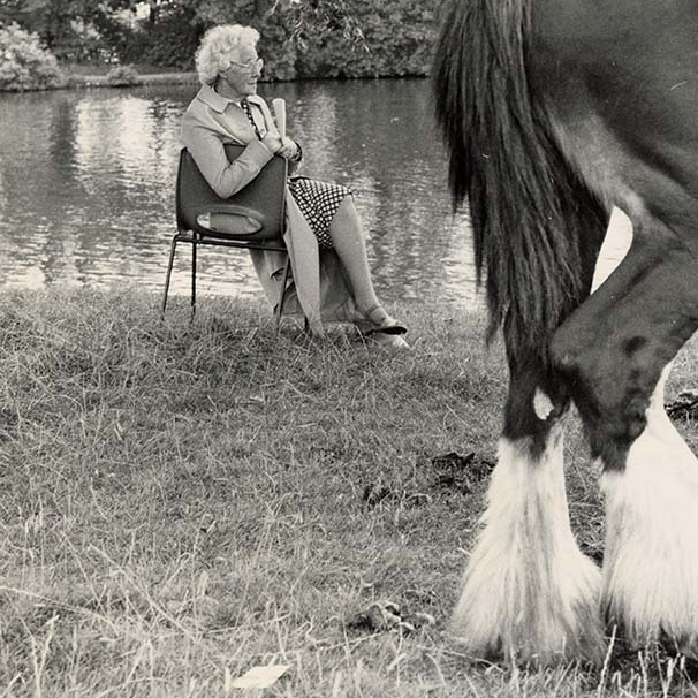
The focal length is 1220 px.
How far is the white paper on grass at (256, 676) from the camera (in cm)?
241.8
